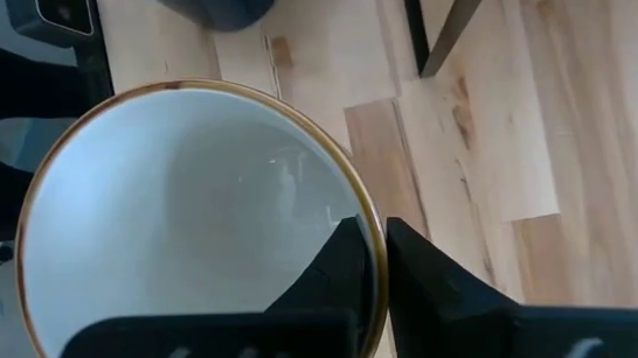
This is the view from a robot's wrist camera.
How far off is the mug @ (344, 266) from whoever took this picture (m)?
Roughly 0.075 m.
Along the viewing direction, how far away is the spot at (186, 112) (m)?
Roughly 0.116 m.
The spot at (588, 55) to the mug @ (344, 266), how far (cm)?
Roughly 26.2 cm.
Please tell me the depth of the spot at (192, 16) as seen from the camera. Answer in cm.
Roughly 26.3 cm.
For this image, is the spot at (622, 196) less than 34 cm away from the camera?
Yes.
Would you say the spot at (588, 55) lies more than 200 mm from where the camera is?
Yes.
